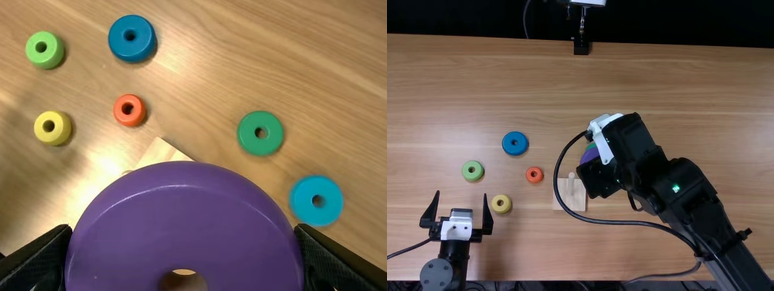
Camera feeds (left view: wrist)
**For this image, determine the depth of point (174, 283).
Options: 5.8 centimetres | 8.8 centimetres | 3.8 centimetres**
8.8 centimetres

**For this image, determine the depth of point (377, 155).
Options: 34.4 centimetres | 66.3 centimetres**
34.4 centimetres

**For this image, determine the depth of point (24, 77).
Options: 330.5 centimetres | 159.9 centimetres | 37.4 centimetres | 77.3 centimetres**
37.4 centimetres

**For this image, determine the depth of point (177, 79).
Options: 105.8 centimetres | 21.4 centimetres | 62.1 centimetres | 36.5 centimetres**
36.5 centimetres

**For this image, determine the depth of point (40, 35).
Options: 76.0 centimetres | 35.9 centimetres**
35.9 centimetres

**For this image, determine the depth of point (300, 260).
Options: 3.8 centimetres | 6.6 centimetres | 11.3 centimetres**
6.6 centimetres

